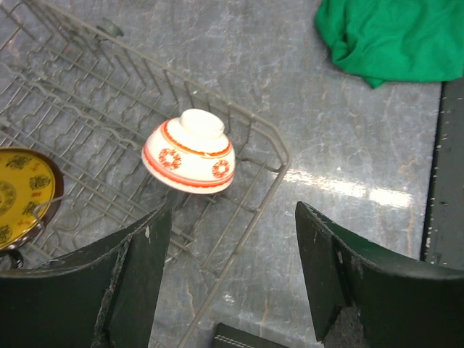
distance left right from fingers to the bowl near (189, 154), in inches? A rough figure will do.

left: 2 in

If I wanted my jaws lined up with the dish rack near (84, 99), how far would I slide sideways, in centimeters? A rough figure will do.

left: 22 cm

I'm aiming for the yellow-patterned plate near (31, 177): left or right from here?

left

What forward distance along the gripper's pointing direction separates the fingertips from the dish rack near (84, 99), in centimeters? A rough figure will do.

27 cm

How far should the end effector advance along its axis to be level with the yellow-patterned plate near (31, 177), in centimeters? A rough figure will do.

14 cm

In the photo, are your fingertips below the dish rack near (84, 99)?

yes

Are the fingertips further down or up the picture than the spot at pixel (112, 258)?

up

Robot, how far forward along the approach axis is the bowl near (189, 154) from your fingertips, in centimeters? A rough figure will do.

12 cm

